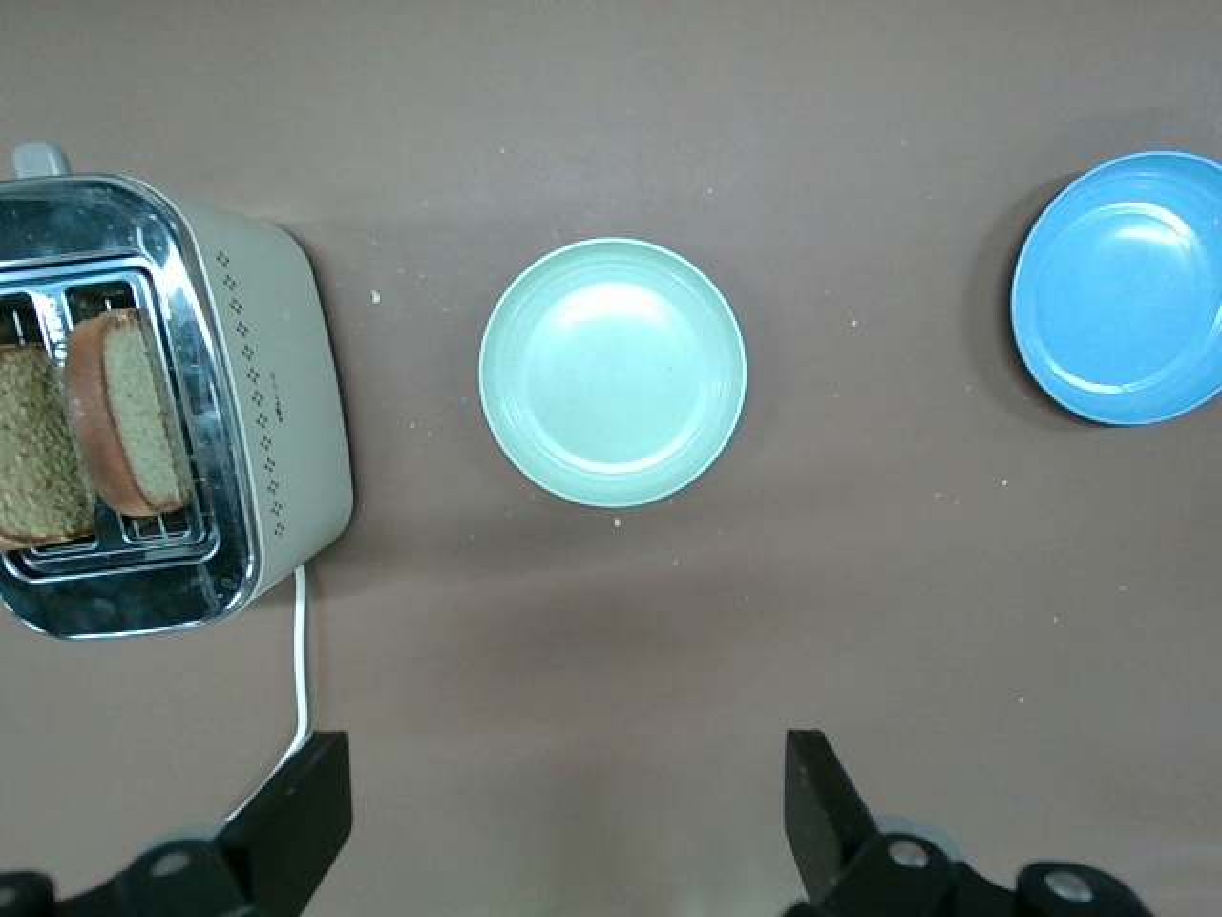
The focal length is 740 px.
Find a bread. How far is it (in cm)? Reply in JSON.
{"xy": [134, 453], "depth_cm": 36.3}
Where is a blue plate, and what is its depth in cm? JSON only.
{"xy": [1117, 276], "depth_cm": 55.5}
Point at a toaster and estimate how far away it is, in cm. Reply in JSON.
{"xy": [222, 287], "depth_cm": 40.6}
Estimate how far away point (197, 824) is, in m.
0.638
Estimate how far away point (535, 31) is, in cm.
52.8
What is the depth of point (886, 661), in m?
0.620
